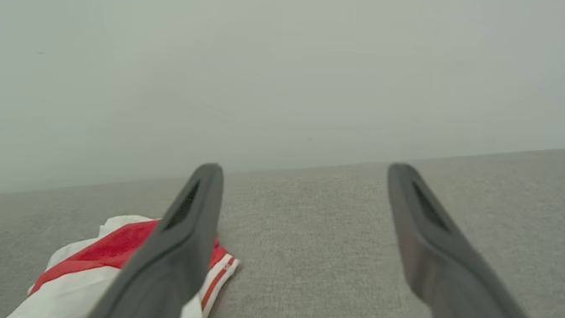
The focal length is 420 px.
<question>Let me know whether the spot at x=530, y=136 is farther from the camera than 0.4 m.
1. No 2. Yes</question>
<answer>2.</answer>
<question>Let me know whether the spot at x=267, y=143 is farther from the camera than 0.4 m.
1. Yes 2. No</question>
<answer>1.</answer>
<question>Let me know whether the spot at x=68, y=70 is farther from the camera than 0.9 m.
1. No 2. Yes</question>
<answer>1.</answer>
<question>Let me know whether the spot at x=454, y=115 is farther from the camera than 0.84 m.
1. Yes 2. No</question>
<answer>2.</answer>
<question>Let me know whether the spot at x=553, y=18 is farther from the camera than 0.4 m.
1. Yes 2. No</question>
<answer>1.</answer>
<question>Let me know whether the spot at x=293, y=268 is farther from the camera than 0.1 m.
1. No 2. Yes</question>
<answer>2.</answer>
